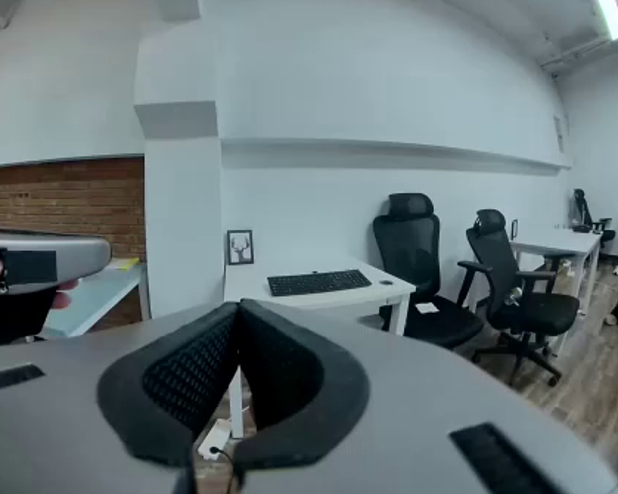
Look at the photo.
Straight-line distance, the point at (98, 192) to the keyboard @ (319, 282)?
A. 70.1 cm B. 136.5 cm
B.
70 cm — is the keyboard @ (319, 282) closer than that to the camera?
A. No B. Yes
A.
Depth check: which is nearer the camera, the point at (438, 267) or the point at (98, 192)?
A. the point at (98, 192) B. the point at (438, 267)
A.
How far does the camera sit from the point at (164, 241)?
A. 97.1 cm B. 177.4 cm
A.
Give me the range from the camera to the point at (180, 96).
A. 72.2 cm B. 35.5 cm
A.
